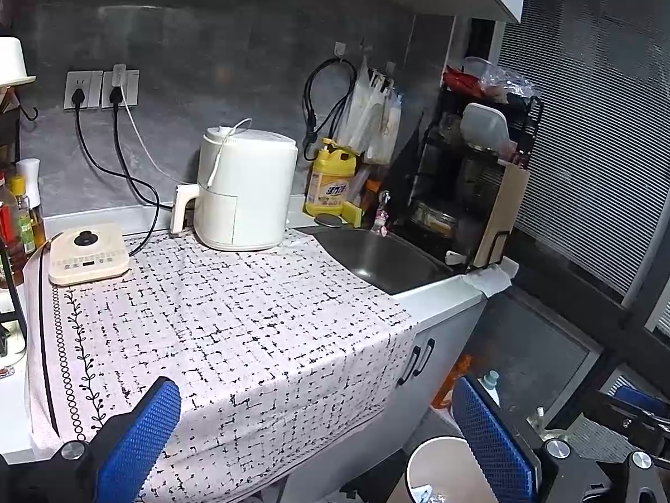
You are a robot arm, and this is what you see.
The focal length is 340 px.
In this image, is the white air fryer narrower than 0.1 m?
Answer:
no
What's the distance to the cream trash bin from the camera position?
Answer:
0.718 m
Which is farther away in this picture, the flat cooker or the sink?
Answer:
the sink
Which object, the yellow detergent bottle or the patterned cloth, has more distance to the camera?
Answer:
the yellow detergent bottle
